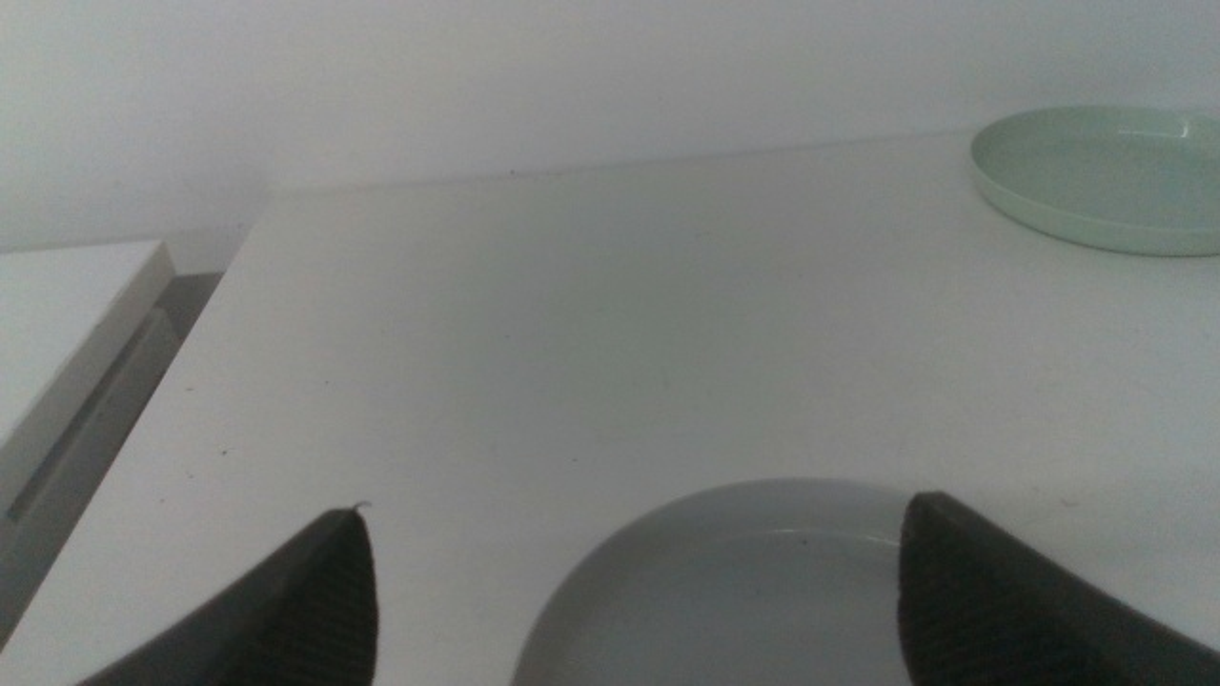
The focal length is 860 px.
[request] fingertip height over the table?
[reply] about 5.9 inches
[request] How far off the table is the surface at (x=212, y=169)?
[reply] about 1.0 inches
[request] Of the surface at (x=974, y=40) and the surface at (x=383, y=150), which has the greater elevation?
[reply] the surface at (x=974, y=40)
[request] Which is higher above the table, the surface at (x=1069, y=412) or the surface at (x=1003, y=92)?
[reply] the surface at (x=1003, y=92)
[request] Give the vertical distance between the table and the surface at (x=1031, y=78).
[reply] about 1.1 inches
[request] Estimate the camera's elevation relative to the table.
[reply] about 9.5 inches
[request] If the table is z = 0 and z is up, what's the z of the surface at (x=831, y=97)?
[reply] about 1.2 inches
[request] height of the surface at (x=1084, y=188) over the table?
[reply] about 0.0 inches
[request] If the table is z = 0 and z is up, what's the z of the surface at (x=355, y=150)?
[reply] about 1.1 inches
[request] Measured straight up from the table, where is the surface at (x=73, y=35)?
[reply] about 4.8 inches
